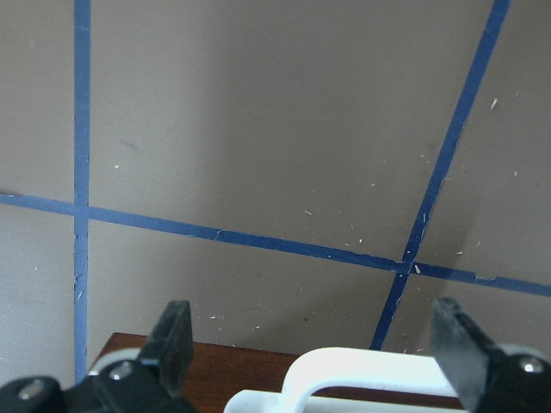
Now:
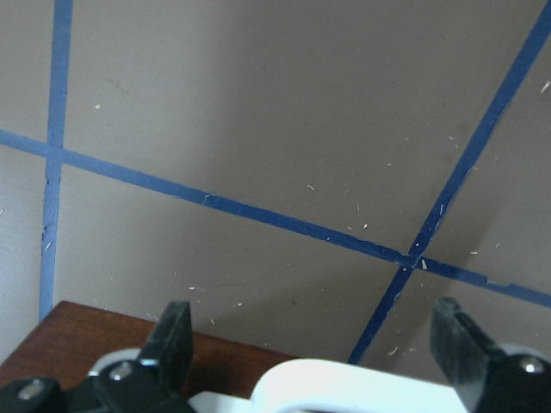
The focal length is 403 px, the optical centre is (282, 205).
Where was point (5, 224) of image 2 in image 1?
[40, 279]
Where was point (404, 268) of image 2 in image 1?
[400, 275]
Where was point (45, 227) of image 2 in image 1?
[76, 278]
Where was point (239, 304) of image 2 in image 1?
[257, 326]
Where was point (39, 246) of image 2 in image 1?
[71, 296]
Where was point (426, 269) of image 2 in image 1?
[420, 273]
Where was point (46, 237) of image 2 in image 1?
[78, 286]
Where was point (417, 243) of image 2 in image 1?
[408, 251]
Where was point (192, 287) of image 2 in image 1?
[213, 317]
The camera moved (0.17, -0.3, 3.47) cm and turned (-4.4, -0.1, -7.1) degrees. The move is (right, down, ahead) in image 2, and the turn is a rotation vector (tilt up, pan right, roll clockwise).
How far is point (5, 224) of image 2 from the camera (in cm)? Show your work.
Same point in image 1: (40, 279)
Lens distortion: small
With the camera's turn undone = (40, 279) rotated by (4.4, 0.1, 7.1) degrees = (38, 217)
Shift in x = 38 − 5 = 33 px
Pixels from centre = 38 − 282 = -244 px
Depth = (focal length × move right − pixels from centre × move ahead) ÷ shift = (403 × 0.17 − (-244) × 3.47) ÷ 33 = (68.51 − (-846.68)) ÷ 33 = 915.19 ÷ 33 = 27.7 cm
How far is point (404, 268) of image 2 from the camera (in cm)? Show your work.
Same point in image 1: (400, 275)
Lens distortion: small
With the camera's turn undone = (400, 275) rotated by (4.4, 0.1, 7.1) degrees = (392, 257)
Shift in x = 392 − 404 = -12 px
Pixels from centre = 392 − 282 = 110 px
Depth = (focal length × move right − pixels from centre × move ahead) ÷ shift = (403 × 0.17 − 110 × 3.47) ÷ (-12) = (68.51 − 381.7) ÷ (-12) = -313.19 ÷ (-12) = 26.1 cm
